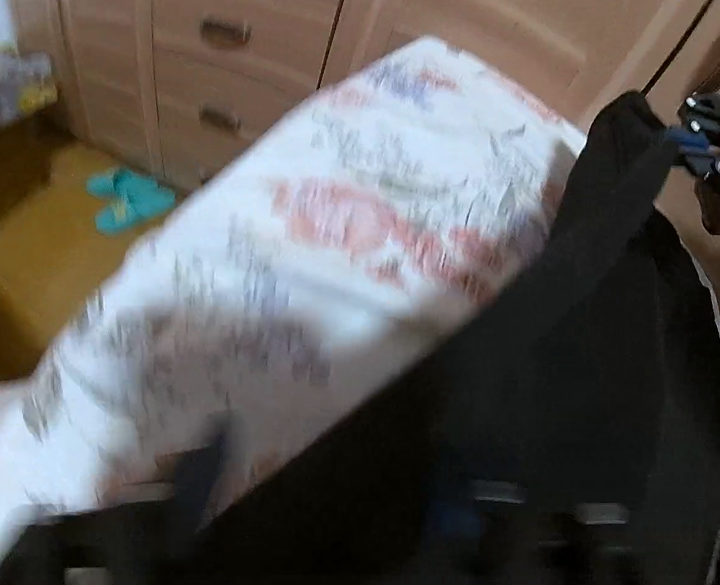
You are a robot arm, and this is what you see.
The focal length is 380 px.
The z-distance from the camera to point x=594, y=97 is 14.1 in.
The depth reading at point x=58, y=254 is 30.4 in.
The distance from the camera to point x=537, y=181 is 11.9 in.
